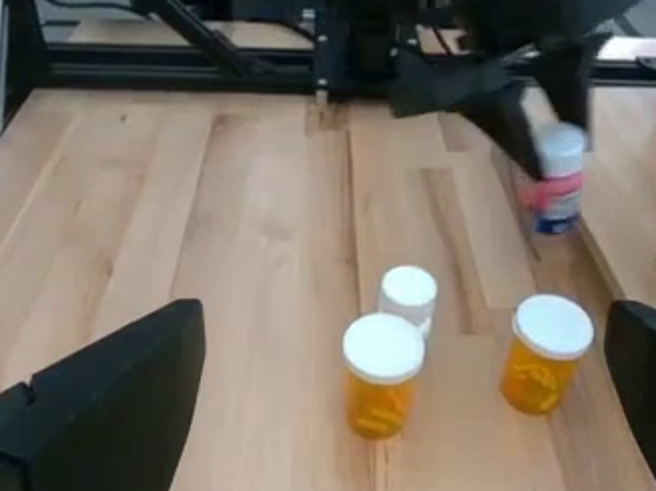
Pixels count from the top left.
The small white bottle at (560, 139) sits 0.346 meters from the gripper's fingertips.
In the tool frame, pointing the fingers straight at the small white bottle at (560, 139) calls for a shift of 0.124 meters to the right and 0.049 meters down.
